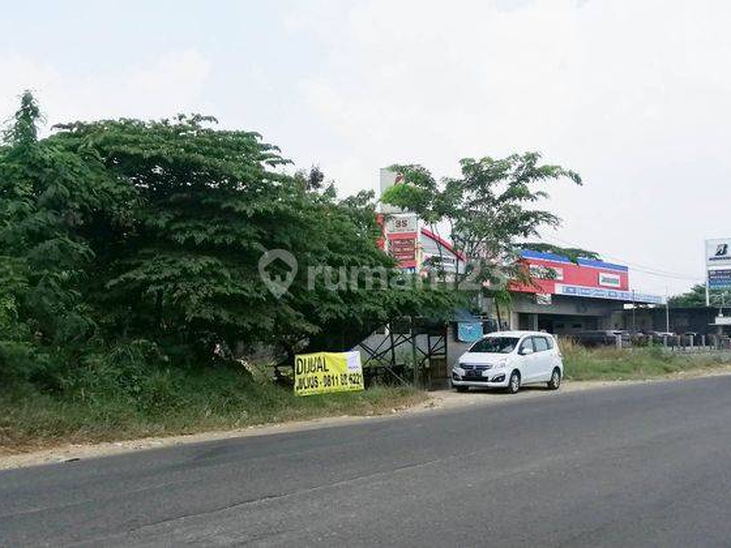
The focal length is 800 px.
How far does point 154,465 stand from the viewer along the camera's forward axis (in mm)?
10365

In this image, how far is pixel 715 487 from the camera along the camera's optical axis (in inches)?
324

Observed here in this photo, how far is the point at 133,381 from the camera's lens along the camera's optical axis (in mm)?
14955

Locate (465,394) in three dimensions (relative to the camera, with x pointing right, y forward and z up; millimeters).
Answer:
(2781, 22133, -3361)

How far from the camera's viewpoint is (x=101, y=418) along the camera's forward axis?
13489 millimetres

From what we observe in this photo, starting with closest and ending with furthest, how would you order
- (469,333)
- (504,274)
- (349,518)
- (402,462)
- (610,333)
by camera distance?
1. (349,518)
2. (402,462)
3. (504,274)
4. (469,333)
5. (610,333)

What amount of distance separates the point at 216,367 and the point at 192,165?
4329 millimetres

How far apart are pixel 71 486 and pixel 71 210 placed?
25.7 feet

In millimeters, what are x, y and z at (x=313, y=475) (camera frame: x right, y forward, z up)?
(-595, 9226, -2331)

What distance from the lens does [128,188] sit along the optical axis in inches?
627

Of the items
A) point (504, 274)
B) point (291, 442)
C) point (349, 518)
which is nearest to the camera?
point (349, 518)

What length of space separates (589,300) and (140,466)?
155 ft

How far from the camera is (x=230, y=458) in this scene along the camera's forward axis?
35.3 ft

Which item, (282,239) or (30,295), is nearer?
(30,295)

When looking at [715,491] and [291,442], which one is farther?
[291,442]

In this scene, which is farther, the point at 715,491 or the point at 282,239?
the point at 282,239

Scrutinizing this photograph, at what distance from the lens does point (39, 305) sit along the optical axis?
45.6ft

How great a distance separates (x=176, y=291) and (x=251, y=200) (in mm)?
2478

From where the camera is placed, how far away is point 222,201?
52.7 feet

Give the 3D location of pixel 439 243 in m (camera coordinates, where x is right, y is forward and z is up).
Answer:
(2.55, 27.47, 1.06)

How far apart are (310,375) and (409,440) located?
261 inches

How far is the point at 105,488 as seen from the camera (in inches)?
342

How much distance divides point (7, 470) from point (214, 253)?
653 centimetres
